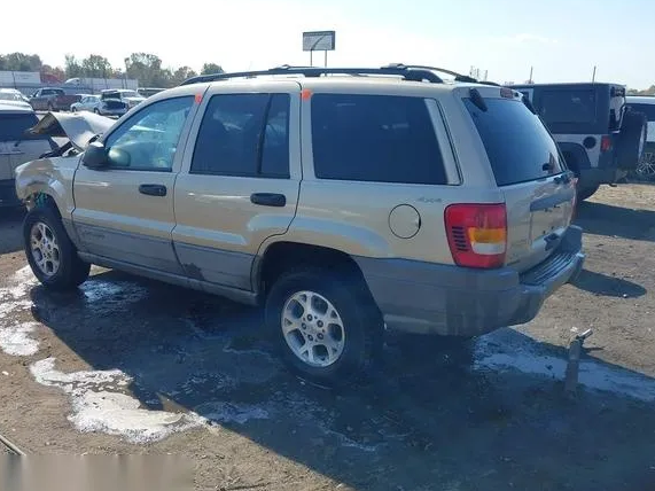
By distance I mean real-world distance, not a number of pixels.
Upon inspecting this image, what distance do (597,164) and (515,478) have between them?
786 centimetres

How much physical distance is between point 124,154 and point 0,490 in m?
2.81

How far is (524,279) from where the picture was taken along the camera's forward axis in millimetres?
3990

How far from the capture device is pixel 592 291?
649 cm

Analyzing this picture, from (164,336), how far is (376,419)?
2.06 meters

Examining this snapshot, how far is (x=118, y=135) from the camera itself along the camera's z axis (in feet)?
17.3

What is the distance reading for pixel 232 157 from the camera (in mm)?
4476

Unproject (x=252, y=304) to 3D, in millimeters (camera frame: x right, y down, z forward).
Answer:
(-540, 428, 4618)

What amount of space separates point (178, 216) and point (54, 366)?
1.39 metres

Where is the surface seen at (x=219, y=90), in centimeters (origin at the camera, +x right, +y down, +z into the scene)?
(-79, -114, 467)

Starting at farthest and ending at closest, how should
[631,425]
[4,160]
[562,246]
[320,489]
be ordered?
[4,160] > [562,246] > [631,425] > [320,489]

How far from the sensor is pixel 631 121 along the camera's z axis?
1023cm

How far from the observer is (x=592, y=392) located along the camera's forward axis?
4.30 metres

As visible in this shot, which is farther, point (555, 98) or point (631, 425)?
point (555, 98)

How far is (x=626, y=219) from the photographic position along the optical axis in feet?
33.7

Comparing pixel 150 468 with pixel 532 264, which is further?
pixel 532 264

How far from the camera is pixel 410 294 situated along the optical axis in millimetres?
3751

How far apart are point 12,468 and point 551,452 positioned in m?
2.89

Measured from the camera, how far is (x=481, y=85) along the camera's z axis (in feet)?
13.7

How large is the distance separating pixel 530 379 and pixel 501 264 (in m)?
1.27

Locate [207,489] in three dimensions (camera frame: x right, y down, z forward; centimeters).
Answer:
(-60, 122, 320)

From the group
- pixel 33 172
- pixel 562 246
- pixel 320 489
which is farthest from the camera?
pixel 33 172

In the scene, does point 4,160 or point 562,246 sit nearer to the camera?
point 562,246
